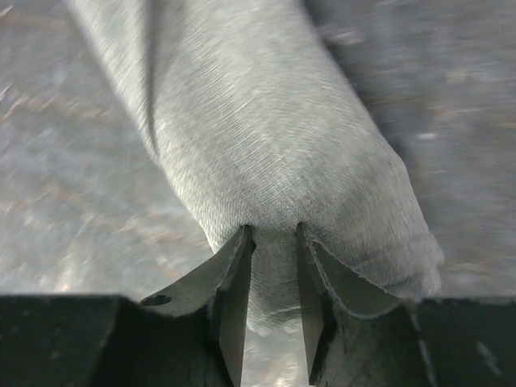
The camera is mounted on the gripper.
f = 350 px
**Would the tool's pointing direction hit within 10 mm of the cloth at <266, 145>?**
no

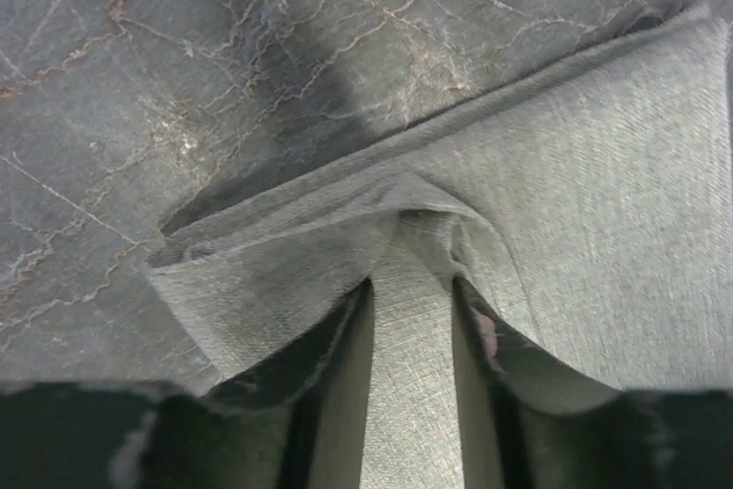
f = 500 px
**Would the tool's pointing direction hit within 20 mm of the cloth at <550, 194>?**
no

